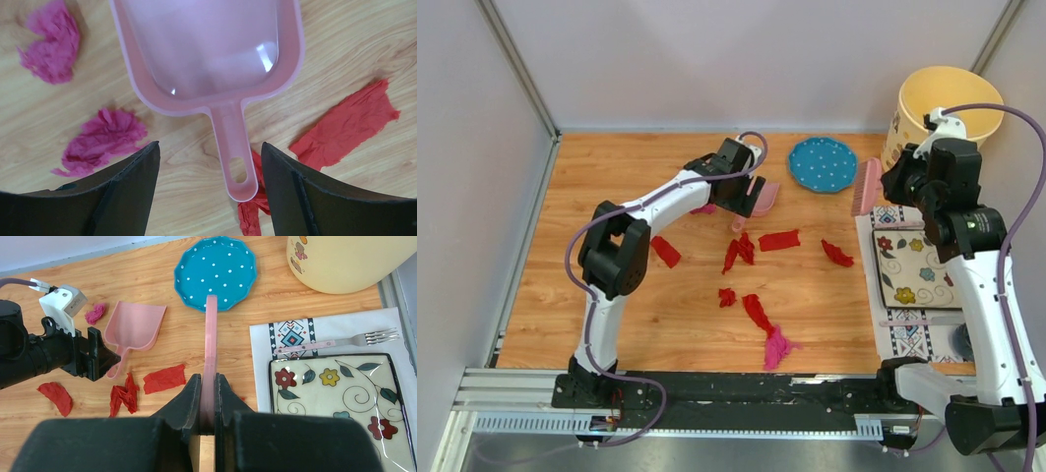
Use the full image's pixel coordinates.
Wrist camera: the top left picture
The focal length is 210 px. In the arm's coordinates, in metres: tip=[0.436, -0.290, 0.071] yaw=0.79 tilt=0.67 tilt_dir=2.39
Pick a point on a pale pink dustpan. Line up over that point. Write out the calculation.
Pale pink dustpan: pixel (207, 49)
Spot straight below the gripper: (210, 136)
Gap right in the picture ≈ -0.005 m
Gap up in the picture ≈ 0.070 m
Picture right, in the arm's axes = (cos(yaw), sin(yaw)) = (cos(0.79), sin(0.79)) = (0.704, 0.710)
Picture up, in the arm's axes = (-sin(yaw), cos(yaw)) = (-0.710, 0.704)
Move = gap right · picture right + gap up · picture up = -0.005 · (0.704, 0.710) + 0.070 · (-0.710, 0.704) = (-0.053, 0.046) m
Goal = tip + move = (0.436, -0.290) + (-0.053, 0.046) = (0.383, -0.244) m
Distance to move = √((-0.053)² + 0.046²) = 0.070 m
Already lined up (within 0.02 m)? 0.070 ≥ 0.02, so no
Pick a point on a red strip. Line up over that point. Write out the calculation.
Red strip: pixel (343, 128)
Spot straight below the gripper: (210, 136)
Gap right in the picture ≈ 0.127 m
Gap up in the picture ≈ 0.000 m
Picture right, in the arm's axes = (cos(yaw), sin(yaw)) = (cos(0.79), sin(0.79)) = (0.704, 0.710)
Picture up, in the arm's axes = (-sin(yaw), cos(yaw)) = (-0.710, 0.704)
Move = gap right · picture right + gap up · picture up = 0.127 · (0.704, 0.710) + 0.000 · (-0.710, 0.704) = (0.089, 0.090) m
Goal = tip + move = (0.436, -0.290) + (0.089, 0.090) = (0.525, -0.200) m
Distance to move = √(0.089² + 0.090²) = 0.127 m
Already lined up (within 0.02 m)? 0.127 ≥ 0.02, so no
